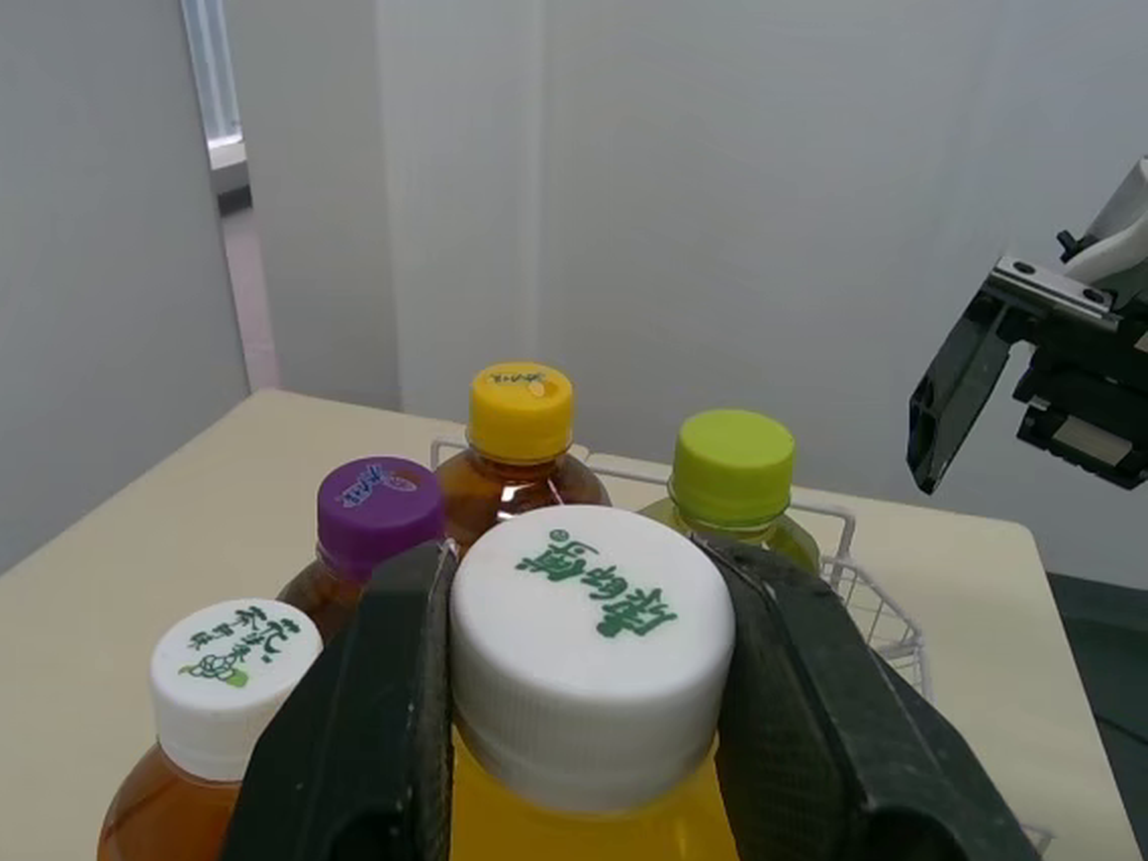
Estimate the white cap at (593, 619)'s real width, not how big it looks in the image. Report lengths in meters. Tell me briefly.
Maybe 0.028 meters.
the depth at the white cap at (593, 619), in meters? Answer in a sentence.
I'd say 0.082 meters.
